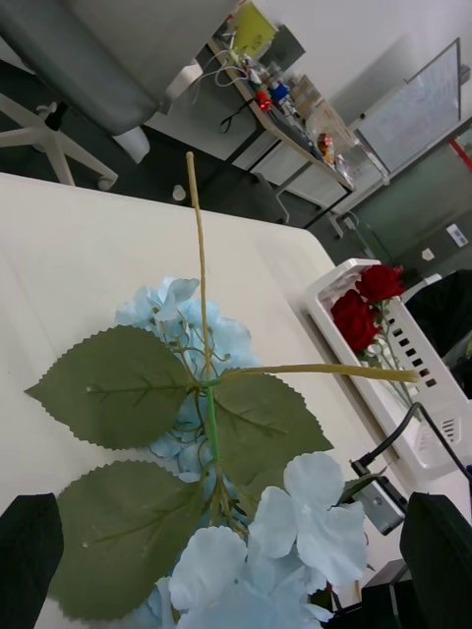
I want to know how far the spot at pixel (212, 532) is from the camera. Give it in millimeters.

That's 181 mm.

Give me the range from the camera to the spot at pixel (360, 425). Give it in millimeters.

The depth is 606 mm.

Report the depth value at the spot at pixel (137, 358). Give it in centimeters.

27.5 cm.

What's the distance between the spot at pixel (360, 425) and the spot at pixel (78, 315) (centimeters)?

It's about 47.1 cm.

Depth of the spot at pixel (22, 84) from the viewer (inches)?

64.9 in, roughly.

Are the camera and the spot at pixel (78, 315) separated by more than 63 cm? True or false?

False

